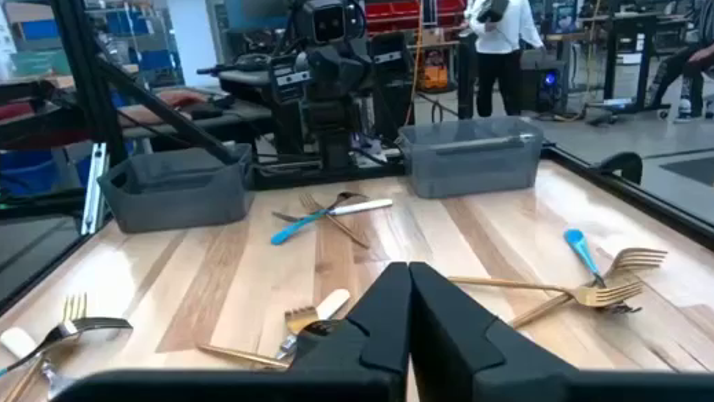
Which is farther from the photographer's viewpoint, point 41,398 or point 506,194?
point 506,194

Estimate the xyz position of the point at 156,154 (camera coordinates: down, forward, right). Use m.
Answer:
(-0.074, 0.722, -0.322)

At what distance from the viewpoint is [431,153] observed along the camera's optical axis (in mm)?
599

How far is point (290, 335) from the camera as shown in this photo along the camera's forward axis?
1.228 ft

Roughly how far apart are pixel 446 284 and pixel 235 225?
0.54m

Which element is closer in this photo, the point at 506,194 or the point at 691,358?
the point at 691,358

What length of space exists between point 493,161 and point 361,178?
0.714 ft

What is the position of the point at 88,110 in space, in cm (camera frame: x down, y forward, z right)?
(-13.3, 66.6, -39.7)

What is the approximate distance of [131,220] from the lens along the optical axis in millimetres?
618

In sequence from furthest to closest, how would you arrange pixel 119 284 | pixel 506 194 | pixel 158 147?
pixel 158 147, pixel 506 194, pixel 119 284

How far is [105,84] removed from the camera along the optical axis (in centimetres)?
67.1

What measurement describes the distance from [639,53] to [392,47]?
400.0 centimetres

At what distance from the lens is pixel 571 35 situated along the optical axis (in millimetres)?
3624

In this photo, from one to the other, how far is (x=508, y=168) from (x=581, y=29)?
3731mm

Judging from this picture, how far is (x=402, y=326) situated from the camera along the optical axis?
0.07 m

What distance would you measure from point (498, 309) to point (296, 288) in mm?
191

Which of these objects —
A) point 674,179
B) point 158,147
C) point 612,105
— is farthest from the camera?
point 612,105

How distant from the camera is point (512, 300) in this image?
0.39 m

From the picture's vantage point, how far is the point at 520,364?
6.0 centimetres

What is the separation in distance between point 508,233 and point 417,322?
18.08 inches

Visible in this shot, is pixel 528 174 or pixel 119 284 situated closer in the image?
pixel 119 284

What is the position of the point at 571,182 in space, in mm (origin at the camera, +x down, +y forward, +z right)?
(-27, 649, 315)

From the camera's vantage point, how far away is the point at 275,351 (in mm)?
355
